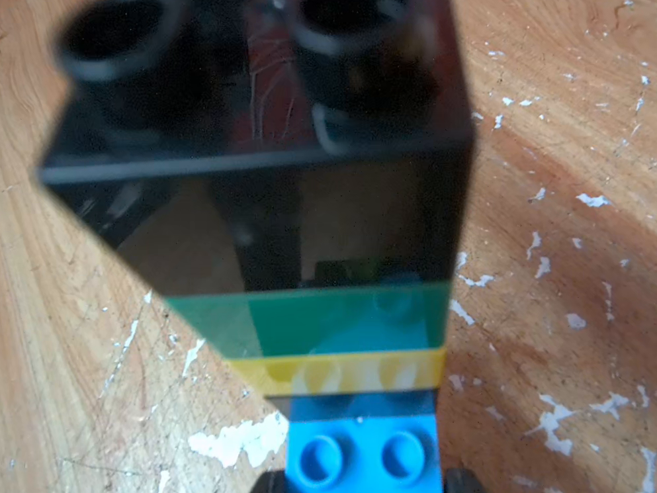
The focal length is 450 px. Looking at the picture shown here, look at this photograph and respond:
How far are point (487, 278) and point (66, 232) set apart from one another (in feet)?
0.652

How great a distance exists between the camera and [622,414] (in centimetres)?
13.3

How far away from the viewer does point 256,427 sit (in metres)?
0.159

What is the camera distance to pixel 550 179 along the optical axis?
0.180m

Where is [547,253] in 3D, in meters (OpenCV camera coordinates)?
(0.085, 0.002, 0.164)

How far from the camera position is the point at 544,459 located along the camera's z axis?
132 millimetres

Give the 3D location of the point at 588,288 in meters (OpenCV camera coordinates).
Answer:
(0.095, 0.014, 0.154)

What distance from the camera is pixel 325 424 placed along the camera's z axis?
0.089 m

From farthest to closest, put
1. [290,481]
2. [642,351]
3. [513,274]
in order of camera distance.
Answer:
[513,274], [642,351], [290,481]

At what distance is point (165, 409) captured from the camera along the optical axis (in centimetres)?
17.1

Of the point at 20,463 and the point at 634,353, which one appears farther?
the point at 20,463

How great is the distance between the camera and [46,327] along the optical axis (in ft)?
0.667

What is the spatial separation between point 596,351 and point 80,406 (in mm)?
190

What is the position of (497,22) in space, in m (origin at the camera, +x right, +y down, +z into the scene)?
(0.093, -0.114, 0.235)

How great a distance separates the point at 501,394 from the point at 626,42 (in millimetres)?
178

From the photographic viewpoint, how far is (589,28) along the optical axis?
0.217 m

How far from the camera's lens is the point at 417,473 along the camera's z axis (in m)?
0.080

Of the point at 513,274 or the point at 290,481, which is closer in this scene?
the point at 290,481

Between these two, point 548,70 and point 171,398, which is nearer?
point 171,398

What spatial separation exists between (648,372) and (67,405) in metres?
0.210

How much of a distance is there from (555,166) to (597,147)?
0.020 m

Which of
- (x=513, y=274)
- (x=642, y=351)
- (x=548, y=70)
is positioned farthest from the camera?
(x=548, y=70)

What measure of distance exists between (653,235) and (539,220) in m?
0.041
